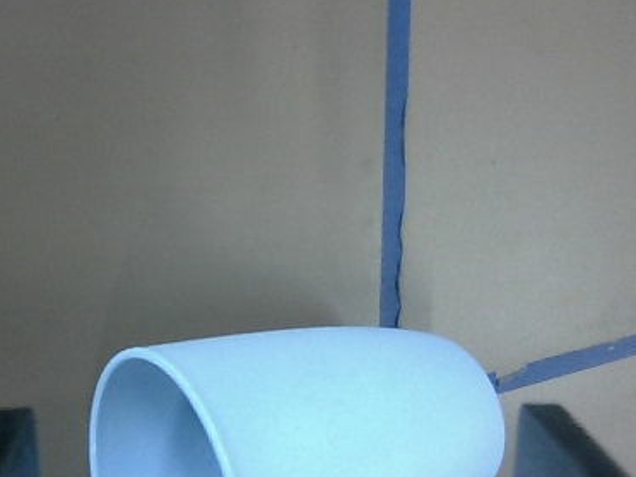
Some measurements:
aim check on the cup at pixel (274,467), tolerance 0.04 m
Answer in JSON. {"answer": true}
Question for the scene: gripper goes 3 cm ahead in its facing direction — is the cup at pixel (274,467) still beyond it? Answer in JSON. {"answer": false}
